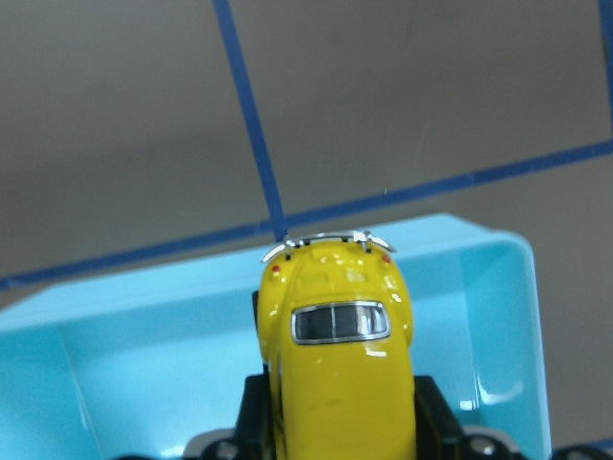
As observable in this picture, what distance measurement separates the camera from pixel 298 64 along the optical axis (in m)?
0.321

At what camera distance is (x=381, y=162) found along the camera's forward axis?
0.334m

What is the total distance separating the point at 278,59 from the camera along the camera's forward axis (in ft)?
1.050

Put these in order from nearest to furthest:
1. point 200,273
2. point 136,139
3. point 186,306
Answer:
1. point 200,273
2. point 136,139
3. point 186,306

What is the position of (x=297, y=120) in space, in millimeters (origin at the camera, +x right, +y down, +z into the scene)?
(-6, -74, 329)

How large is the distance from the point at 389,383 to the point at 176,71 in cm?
26.5

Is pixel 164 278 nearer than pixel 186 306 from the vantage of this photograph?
Yes

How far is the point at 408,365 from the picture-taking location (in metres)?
0.136

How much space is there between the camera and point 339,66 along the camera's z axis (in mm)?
320

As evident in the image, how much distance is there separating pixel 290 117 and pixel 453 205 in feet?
0.420

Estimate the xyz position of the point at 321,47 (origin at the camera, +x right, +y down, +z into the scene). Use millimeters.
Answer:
(10, -118, 318)

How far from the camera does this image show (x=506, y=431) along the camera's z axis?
332 millimetres

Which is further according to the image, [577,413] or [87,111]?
[577,413]

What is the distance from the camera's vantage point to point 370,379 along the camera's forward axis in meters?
0.129

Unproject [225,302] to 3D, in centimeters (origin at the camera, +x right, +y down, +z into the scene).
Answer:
(-5.9, 5.3, 35.9)

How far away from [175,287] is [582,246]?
0.278 m

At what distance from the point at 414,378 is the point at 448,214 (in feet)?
0.682

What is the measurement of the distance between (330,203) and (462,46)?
13.3cm

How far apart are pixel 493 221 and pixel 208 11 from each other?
23.8 centimetres

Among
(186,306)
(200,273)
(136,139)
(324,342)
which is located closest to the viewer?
(324,342)

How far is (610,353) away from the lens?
36.4 cm

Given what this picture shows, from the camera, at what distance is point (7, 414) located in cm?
31.0
